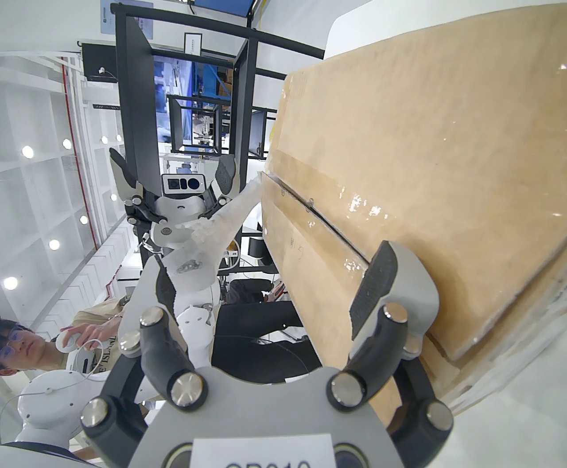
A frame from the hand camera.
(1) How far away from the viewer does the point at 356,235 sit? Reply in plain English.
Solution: Around 13.2 cm.
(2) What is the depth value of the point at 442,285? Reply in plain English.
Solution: Depth: 8.2 cm.
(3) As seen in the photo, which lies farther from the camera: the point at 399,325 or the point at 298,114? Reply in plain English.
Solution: The point at 298,114 is further away.
